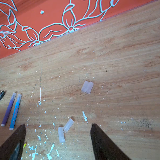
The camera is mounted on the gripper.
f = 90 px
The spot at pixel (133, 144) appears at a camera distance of 0.240 m.
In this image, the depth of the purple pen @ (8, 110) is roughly 0.328 m.
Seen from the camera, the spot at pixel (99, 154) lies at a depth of 0.087 m.
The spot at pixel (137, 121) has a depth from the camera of 0.260 m.
